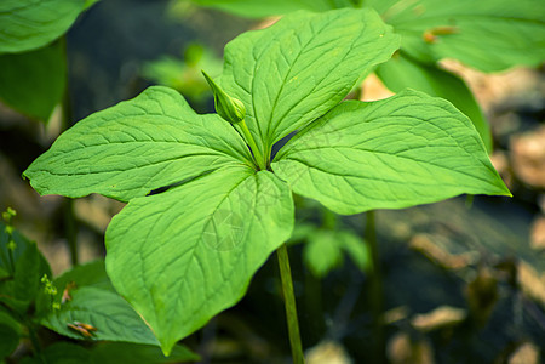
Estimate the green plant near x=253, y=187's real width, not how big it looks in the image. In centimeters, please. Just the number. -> 14
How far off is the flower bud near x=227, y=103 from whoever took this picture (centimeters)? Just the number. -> 22
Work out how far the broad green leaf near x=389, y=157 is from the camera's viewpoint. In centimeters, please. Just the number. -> 22
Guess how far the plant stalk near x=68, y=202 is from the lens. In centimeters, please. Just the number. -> 38
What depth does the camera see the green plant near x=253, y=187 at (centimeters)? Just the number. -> 22
